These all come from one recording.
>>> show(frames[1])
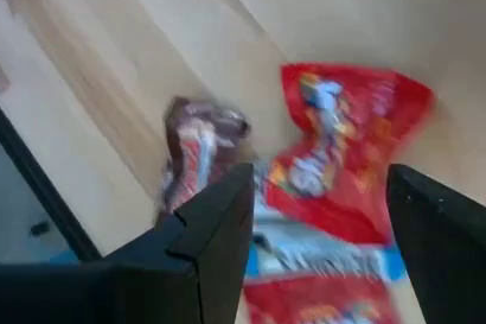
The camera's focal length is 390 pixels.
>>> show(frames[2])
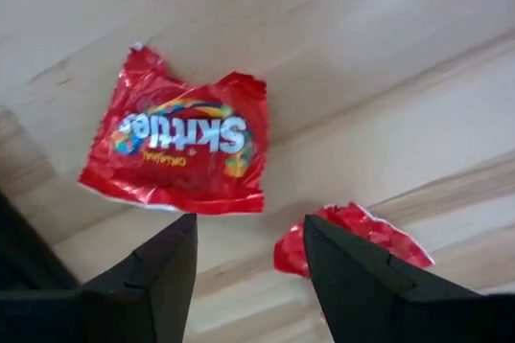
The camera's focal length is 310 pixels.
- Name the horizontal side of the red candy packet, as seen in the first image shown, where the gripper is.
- Left
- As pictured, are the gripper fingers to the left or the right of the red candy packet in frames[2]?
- Right
